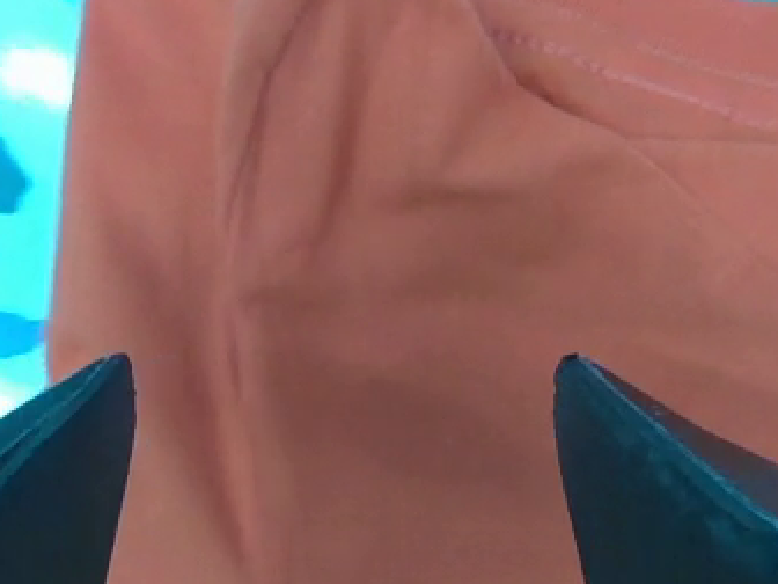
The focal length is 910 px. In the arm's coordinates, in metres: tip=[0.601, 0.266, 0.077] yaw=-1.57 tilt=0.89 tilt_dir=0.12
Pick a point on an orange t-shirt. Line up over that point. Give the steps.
Orange t-shirt: at (410, 149)
Going straight down, the gripper lands at: (372, 354)
Gap right in the image ≈ 0.008 m
Gap up in the image ≈ 0.042 m
Image right, in the arm's axes = (cos(yaw), sin(yaw)) = (cos(-1.57), sin(-1.57)) = (0.001, -1.000)
Image up, in the arm's axes = (-sin(yaw), cos(yaw)) = (1.000, 0.001)
Move = gap right · image right + gap up · image up = 0.008 · (0.001, -1.000) + 0.042 · (1.000, 0.001) = (0.042, -0.008) m
Target = tip + move = (0.601, 0.266) + (0.042, -0.008) = (0.643, 0.258) m
Length of the move = √(0.042² + (-0.008)²) = 0.043 m
Lined up before moving (within 0.02 m)? 0.043 ≥ 0.02, so no
